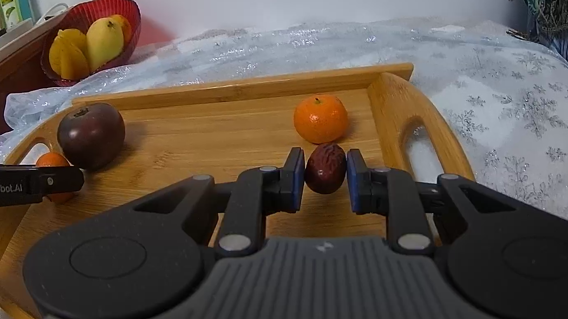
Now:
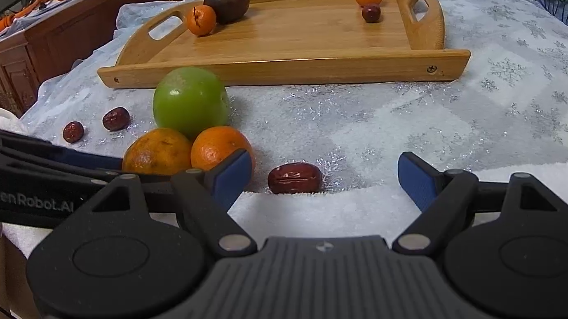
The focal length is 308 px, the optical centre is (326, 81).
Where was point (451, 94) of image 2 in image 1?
out of view
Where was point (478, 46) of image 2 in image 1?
hidden
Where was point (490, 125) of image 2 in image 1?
out of view
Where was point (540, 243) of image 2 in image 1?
on the gripper
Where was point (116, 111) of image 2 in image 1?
out of view
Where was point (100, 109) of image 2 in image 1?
out of view
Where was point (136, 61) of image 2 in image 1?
out of view
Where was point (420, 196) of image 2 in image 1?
on the gripper
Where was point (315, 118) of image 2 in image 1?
out of view
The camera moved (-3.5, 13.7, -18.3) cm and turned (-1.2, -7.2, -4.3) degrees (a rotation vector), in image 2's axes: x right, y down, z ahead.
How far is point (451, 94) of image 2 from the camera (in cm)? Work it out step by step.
Same point in image 1: out of view, so can't triangulate
Depth ≈ 22.7 cm
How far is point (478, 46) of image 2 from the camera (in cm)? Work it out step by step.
Same point in image 1: hidden, so can't triangulate
Depth ≈ 29.2 cm
